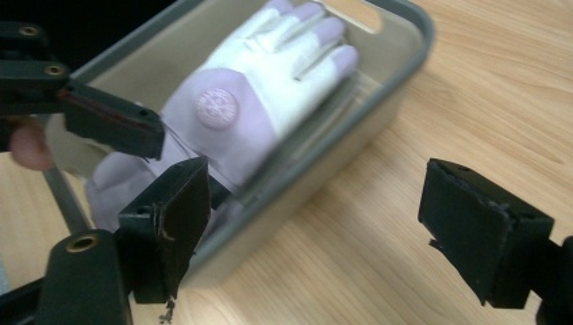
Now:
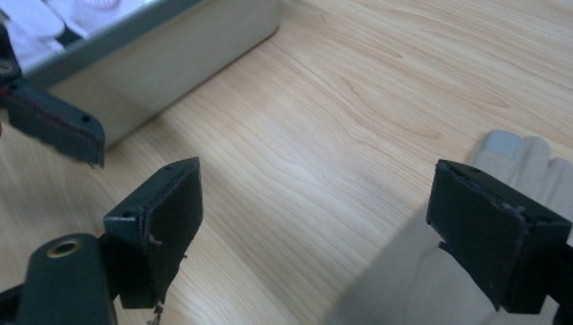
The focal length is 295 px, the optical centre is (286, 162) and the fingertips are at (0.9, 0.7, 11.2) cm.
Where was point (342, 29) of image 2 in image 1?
[476, 113]
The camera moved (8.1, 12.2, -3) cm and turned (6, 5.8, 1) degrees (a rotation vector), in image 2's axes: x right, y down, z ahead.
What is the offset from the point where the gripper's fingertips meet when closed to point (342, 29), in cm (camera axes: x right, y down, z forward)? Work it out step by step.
Match in image 1: (476, 113)
Lens distortion: small
With the camera's turn undone = (476, 113) rotated by (-6, -5.8, -1) degrees = (434, 143)
Disparity in y = 143 - 29 = 114 px
Pixels from centre = 143 - 162 = -19 px
Depth = (focal length * move down - pixels from centre * move ahead) / disparity = (295 * 12.2 - (-19) * (-3)) / 114 = (3599 - 57) / 114 = 3542 / 114 = 31.1 cm
Right of the camera = (x - centre x) * depth / focal length = (342 - 286) * 31.1 / 295 = 5.9 cm
Down from the camera = (y - centre y) * depth / focal length = (29 - 162) * 31.1 / 295 = -14.0 cm
From the fingertips = (right, down, depth) - fingertips = (5.9, -14.0, 31.1) - (0.9, 0.7, 11.2) = (5.0, -14.7, 19.9) cm
Between the fingers? no
